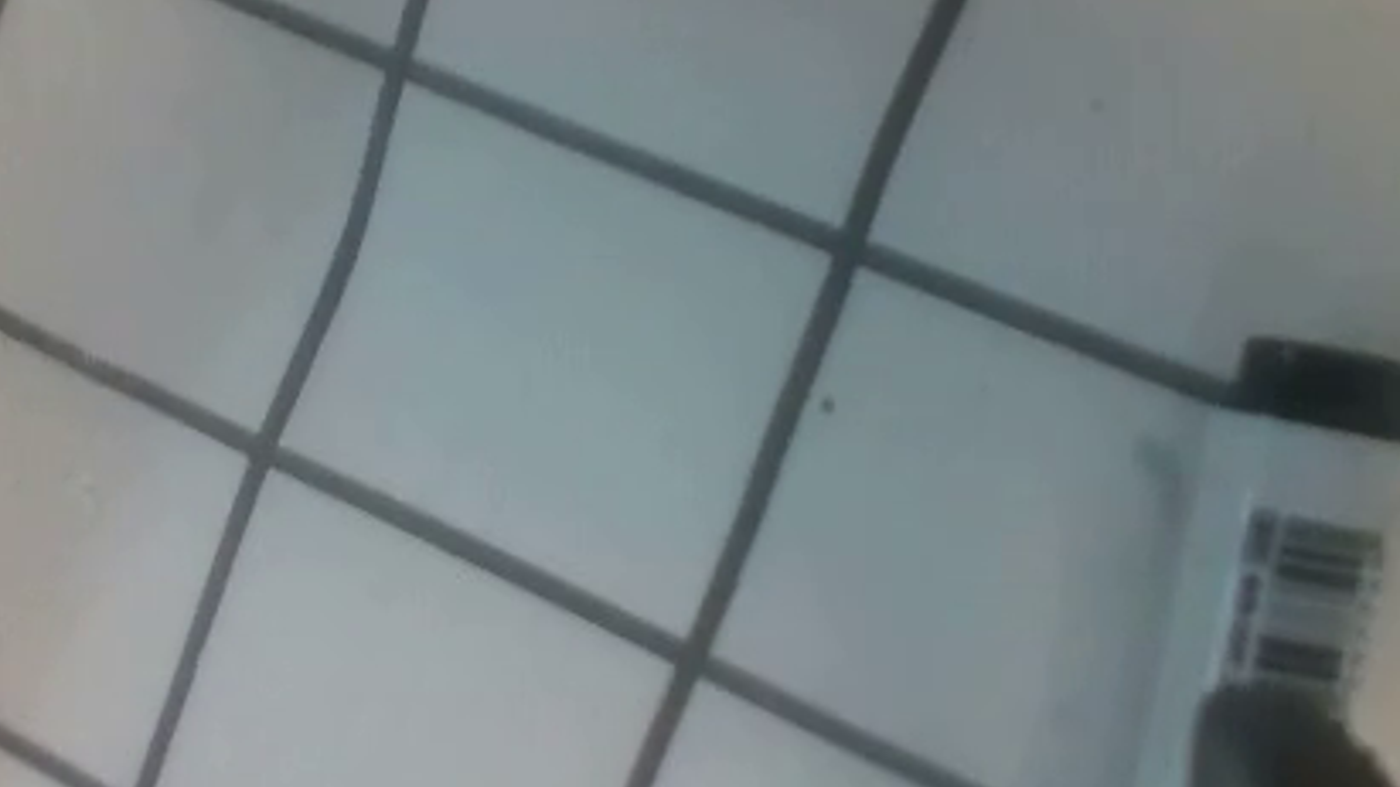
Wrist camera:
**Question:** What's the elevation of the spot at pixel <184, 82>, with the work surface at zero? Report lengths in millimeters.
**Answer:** It's 0 millimeters up.

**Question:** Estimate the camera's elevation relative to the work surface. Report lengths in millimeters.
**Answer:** The camera is at 175 millimeters.

